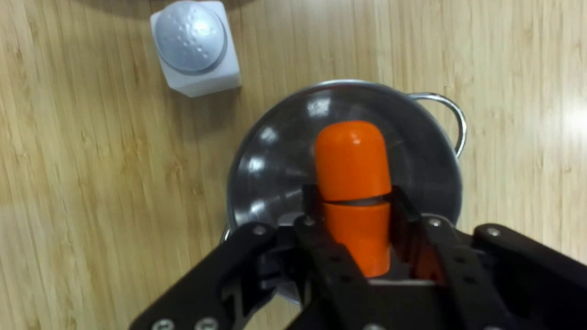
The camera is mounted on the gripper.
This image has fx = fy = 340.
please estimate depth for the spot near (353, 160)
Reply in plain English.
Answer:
I'd say 145 mm.
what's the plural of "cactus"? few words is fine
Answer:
Cacti or cactuses
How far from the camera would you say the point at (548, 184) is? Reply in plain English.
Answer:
Looks like 233 mm.
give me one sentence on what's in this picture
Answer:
A black gripper holds an orange object over a shiny round bowl with a loop handle, with a white and grey shaker nearby on a light wooden table.
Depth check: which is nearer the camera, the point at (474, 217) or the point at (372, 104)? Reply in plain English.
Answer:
The point at (372, 104), it seems.
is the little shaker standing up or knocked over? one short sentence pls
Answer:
The shaker is standing upright.
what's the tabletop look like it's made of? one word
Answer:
Wood
